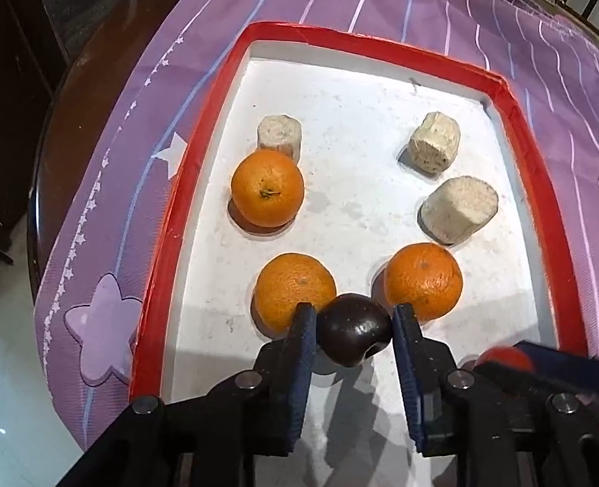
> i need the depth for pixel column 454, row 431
6 cm
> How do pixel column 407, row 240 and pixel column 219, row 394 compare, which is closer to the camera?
pixel column 219, row 394
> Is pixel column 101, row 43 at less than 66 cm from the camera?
yes
